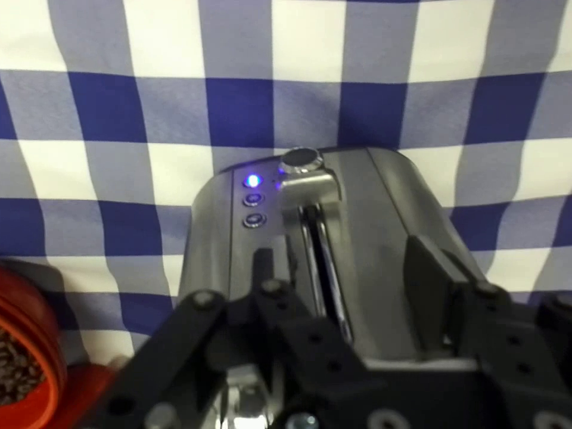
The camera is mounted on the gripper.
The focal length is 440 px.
Q: Find the depth of the lever at (311, 189).
A: Roughly 8.7 inches.
Q: Depth reading at pixel (475, 339)?
A: Roughly 4.1 inches.
Q: What's the camera depth reading for pixel (373, 382)?
A: Roughly 3.2 inches.
Q: Estimate the distance from the camera to pixel (71, 224).
A: Roughly 12.0 inches.
Q: In this image, which is closer: pixel (258, 55) or pixel (192, 400)?
A: Pixel (192, 400).
